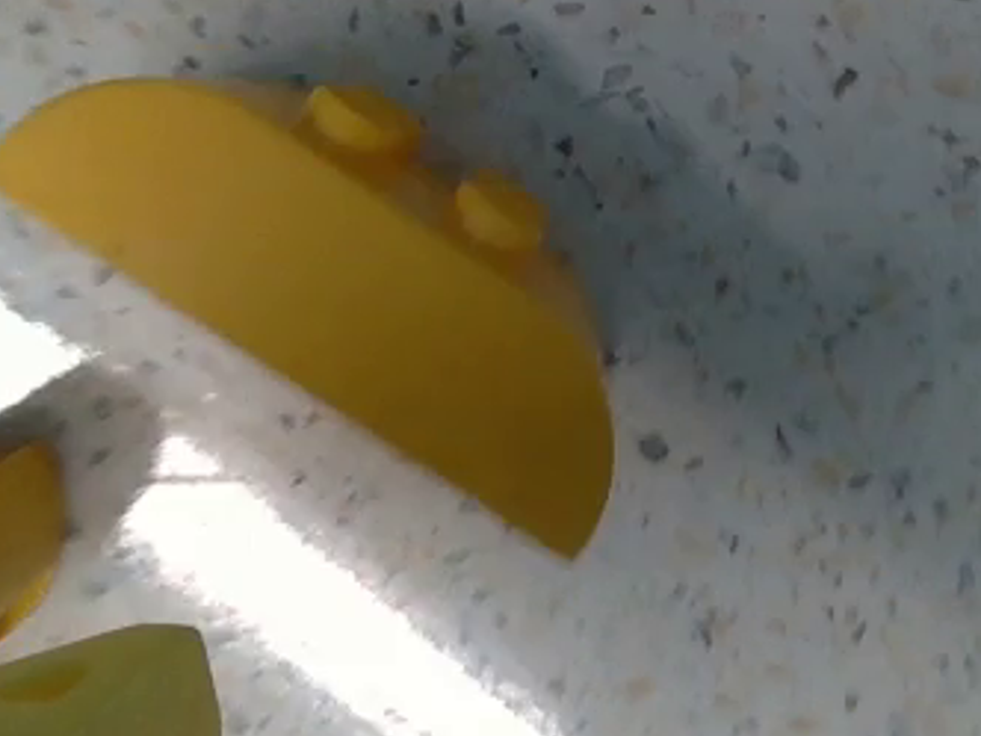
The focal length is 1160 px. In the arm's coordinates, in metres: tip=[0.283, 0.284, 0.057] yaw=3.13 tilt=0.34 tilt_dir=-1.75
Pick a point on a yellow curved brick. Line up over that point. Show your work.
Yellow curved brick: at (341, 300)
Spot straight below the gripper: (617, 493)
Offset right in the image ≈ -0.025 m
Offset up in the image ≈ 0.030 m
Image right, in the arm's axes = (cos(yaw), sin(yaw)) = (cos(3.13), sin(3.13)) = (-1.000, 0.012)
Image up, in the arm's axes = (-sin(yaw), cos(yaw)) = (-0.012, -1.000)
Move = offset right · image right + offset up · image up = -0.025 · (-1.000, 0.012) + 0.030 · (-0.012, -1.000) = (0.025, -0.030) m
Goal = tip + move = (0.283, 0.284) + (0.025, -0.030) = (0.308, 0.254) m
Length of the move = √(0.025² + (-0.030)²) = 0.039 m
Lined up before moving (within 0.02 m)? 0.039 ≥ 0.02, so no
